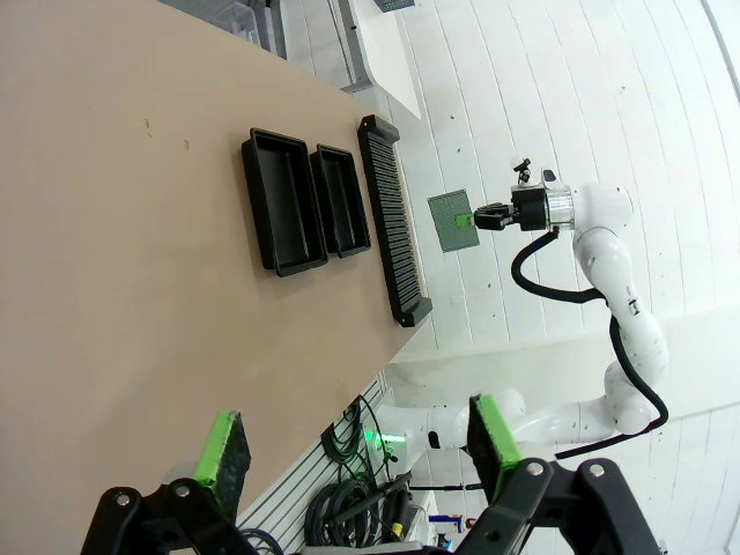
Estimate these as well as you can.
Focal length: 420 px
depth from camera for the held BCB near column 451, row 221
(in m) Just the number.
0.806
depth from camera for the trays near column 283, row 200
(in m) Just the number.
0.579
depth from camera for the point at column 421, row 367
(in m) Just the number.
2.177
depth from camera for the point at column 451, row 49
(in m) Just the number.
1.842
